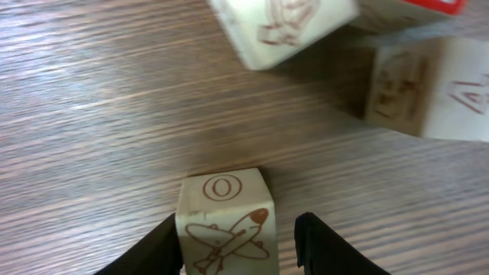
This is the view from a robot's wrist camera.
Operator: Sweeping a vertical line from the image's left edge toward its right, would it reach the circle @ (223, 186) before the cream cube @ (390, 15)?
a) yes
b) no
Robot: a
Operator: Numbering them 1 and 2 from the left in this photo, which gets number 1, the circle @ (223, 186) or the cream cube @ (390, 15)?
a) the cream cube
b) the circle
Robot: b
